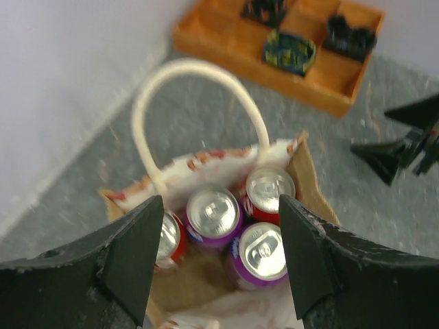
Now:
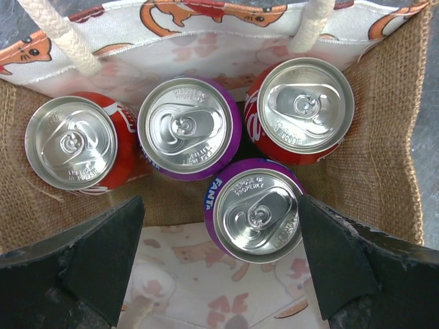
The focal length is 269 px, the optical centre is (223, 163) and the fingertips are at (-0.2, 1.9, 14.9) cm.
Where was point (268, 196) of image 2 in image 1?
[267, 237]
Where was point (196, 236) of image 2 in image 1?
[226, 304]
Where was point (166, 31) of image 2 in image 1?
[197, 168]
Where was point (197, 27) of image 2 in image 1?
[211, 164]
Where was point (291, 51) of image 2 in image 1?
[256, 166]
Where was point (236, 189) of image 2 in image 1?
[248, 238]
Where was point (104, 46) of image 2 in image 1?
[170, 180]
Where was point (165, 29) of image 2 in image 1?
[197, 168]
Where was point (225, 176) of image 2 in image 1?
[240, 234]
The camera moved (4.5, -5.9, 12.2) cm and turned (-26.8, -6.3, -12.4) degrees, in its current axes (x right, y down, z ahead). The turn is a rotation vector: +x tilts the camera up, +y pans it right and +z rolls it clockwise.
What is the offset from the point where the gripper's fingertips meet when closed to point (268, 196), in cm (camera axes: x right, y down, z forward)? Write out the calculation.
In image 1: (267, 237)
Lens distortion: small
Without the rotation = (267, 237) rotated by (26.8, 6.3, 12.4) degrees = (294, 121)
Disparity in y = 121 - 196 = -75 px
Pixels from centre = 121 - 163 = -42 px
Depth = (focal length * move down - pixels from centre * move ahead) / disparity = (269 * (-5.9) - (-42) * 12.2) / (-75) = (-1587.1 - (-512.4)) / (-75) = -1074.7 / (-75) = 14.3 cm
Right of the camera = (x - centre x) * depth / focal length = (268 - 223) * 14.3 / 269 = 2.4 cm
Down from the camera = (y - centre y) * depth / focal length = (196 - 163) * 14.3 / 269 = 1.8 cm
From the fingertips = (right, down, depth) - fingertips = (2.4, 1.8, 14.3) - (-0.2, 1.9, 14.9) = (2.6, -0.1, -0.6) cm
Between the fingers? maybe
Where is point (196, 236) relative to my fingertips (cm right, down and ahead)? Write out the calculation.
In image 1: (226, 304)
Lens distortion: small
Without the rotation = (226, 304) rotated by (26.8, 6.3, 12.4) degrees = (240, 169)
Disparity in y = 169 - 236 = -67 px
Pixels from centre = 169 - 163 = 6 px
Depth = (focal length * move down - pixels from centre * move ahead) / disparity = (269 * (-5.9) - 6 * 12.2) / (-67) = (-1587.1 - 73.2) / (-67) = -1660.3 / (-67) = 24.8 cm
Right of the camera = (x - centre x) * depth / focal length = (196 - 223) * 24.8 / 269 = -2.5 cm
Down from the camera = (y - centre y) * depth / focal length = (236 - 163) * 24.8 / 269 = 6.7 cm
From the fingertips = (right, down, depth) - fingertips = (-2.5, 6.7, 24.8) - (-0.2, 1.9, 14.9) = (-2.3, 4.8, 9.9) cm
Between the fingers? no
